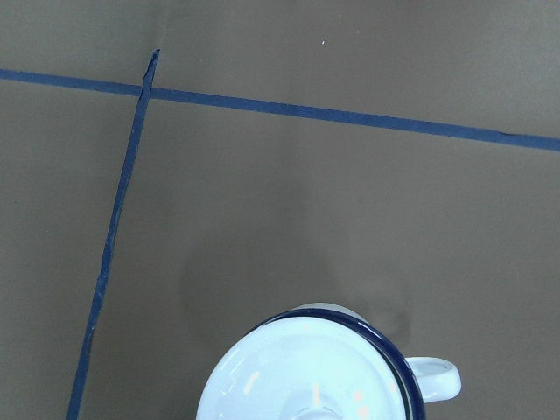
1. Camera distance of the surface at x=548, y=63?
Roughly 32.0 centimeters.
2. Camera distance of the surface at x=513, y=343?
Roughly 30.0 centimeters.
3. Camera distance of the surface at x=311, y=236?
Roughly 33.0 centimeters.
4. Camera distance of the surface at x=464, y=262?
Roughly 31.1 centimeters.
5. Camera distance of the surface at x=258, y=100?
Roughly 35.0 centimeters.
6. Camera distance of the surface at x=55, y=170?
Roughly 37.0 centimeters.
